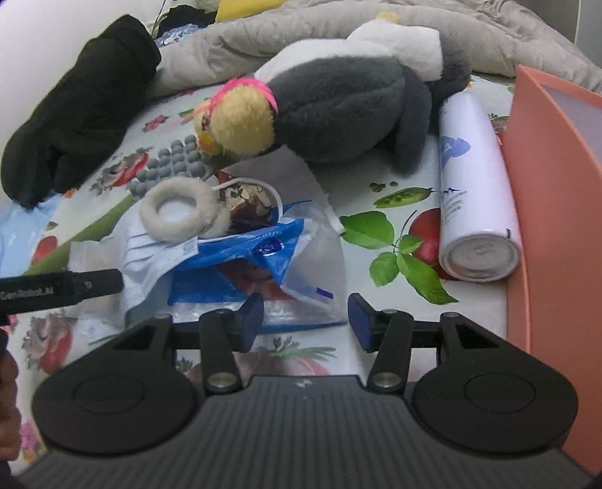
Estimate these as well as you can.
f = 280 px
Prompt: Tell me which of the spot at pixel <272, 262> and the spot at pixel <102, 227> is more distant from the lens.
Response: the spot at pixel <102, 227>

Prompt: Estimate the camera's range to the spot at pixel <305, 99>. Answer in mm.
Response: 163 mm

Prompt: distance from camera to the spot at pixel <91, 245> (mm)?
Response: 214 mm

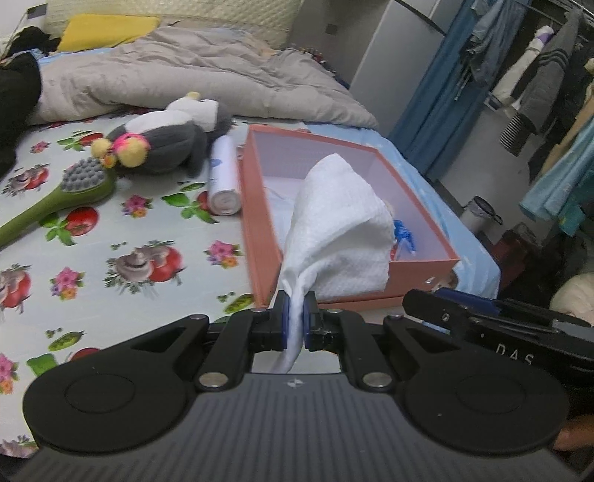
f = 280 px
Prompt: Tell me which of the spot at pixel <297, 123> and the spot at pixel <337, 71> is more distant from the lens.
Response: the spot at pixel <337, 71>

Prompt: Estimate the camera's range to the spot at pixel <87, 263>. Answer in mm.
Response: 319 mm

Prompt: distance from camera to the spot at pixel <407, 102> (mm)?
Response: 2225 mm

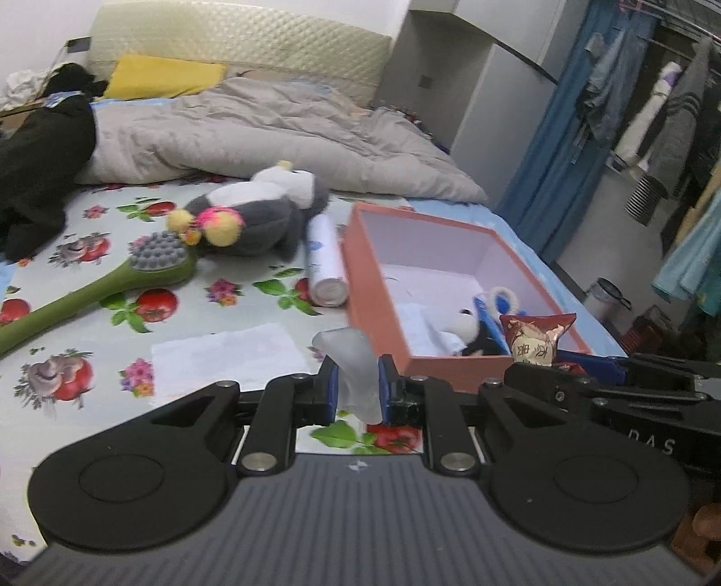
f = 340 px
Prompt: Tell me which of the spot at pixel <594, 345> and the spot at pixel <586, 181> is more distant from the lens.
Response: the spot at pixel <586, 181>

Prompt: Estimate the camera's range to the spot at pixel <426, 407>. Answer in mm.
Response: 85 mm

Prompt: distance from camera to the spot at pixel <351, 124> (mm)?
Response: 1042 mm

